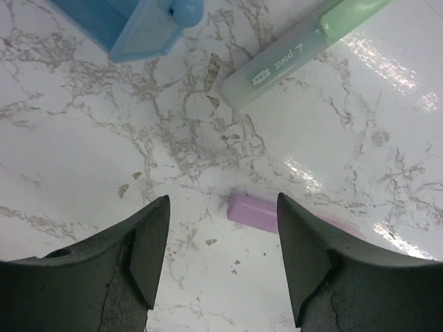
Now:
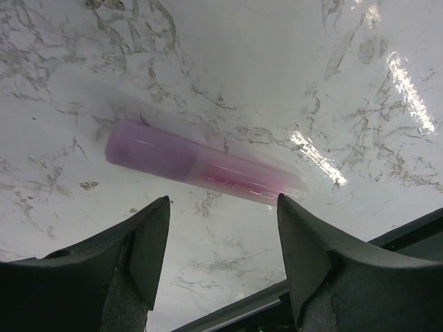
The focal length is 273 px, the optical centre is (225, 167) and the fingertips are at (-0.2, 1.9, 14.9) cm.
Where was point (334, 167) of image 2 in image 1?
[383, 219]
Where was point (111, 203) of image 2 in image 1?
[223, 255]
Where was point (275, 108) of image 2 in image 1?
[327, 180]
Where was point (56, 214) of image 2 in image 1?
[187, 265]
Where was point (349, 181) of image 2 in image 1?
[401, 231]
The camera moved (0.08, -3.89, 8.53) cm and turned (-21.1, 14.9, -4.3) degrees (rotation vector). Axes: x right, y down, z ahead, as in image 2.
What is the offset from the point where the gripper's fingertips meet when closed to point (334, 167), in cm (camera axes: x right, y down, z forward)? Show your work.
In image 1: (383, 219)
Lens distortion: small
With the camera's turn undone = (383, 219) rotated by (21.1, -14.9, 4.3) degrees = (298, 125)
Parallax in y = 125 - 167 = -42 px
Pixels from centre = 125 - 167 = -42 px
Depth = (focal length * move down - pixels from centre * move ahead) / parallax = (273 * (-3.89) - (-42) * 8.53) / (-42) = (-1061.97 - (-358.26)) / (-42) = -703.71 / (-42) = 16.8 cm
Right of the camera = (x - centre x) * depth / focal length = (334 - 225) * 16.8 / 273 = 6.7 cm
Down from the camera = (y - centre y) * depth / focal length = (167 - 167) * 16.8 / 273 = 0.0 cm
Offset = (right, down, depth) - fingertips = (6.7, 0.0, 16.8) - (-0.2, 1.9, 14.9) = (6.9, -1.9, 1.9) cm
Would closing now pinch that exact spot? no
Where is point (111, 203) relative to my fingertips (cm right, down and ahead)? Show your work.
In image 1: (223, 255)
Lens distortion: small
With the camera's turn undone = (223, 255) rotated by (21.1, -14.9, 4.3) degrees = (148, 149)
Parallax in y = 149 - 203 = -54 px
Pixels from centre = 149 - 167 = -18 px
Depth = (focal length * move down - pixels from centre * move ahead) / parallax = (273 * (-3.89) - (-18) * 8.53) / (-54) = (-1061.97 - (-153.54)) / (-54) = -908.43 / (-54) = 16.8 cm
Right of the camera = (x - centre x) * depth / focal length = (111 - 225) * 16.8 / 273 = -7.0 cm
Down from the camera = (y - centre y) * depth / focal length = (203 - 167) * 16.8 / 273 = 2.2 cm
Offset = (right, down, depth) - fingertips = (-7.0, 2.2, 16.8) - (-0.2, 1.9, 14.9) = (-6.8, 0.3, 1.9) cm
Would closing now pinch that exact spot? no
